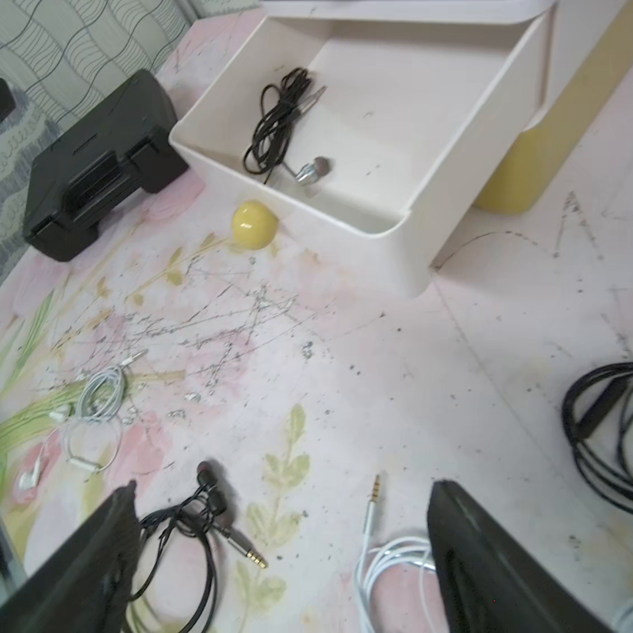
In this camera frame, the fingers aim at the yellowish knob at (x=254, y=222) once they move up.
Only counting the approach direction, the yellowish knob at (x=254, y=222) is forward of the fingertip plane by 155 mm.
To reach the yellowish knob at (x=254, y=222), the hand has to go left.
